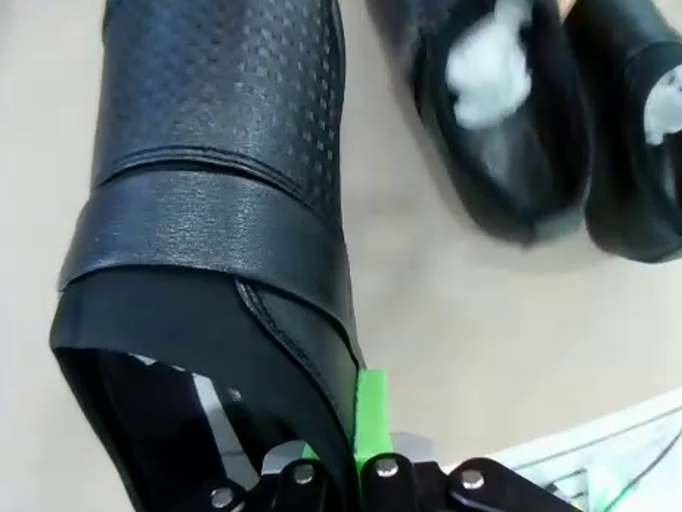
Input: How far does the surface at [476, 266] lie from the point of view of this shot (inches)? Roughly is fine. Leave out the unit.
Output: 13
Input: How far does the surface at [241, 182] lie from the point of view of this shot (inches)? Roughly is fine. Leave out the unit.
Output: 4
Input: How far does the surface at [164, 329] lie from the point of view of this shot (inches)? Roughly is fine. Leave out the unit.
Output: 3
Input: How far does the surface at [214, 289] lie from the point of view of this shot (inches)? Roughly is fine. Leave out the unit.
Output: 4
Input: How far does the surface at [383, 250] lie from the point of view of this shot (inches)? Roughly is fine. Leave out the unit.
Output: 13
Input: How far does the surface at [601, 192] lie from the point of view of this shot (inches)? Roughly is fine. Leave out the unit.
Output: 12
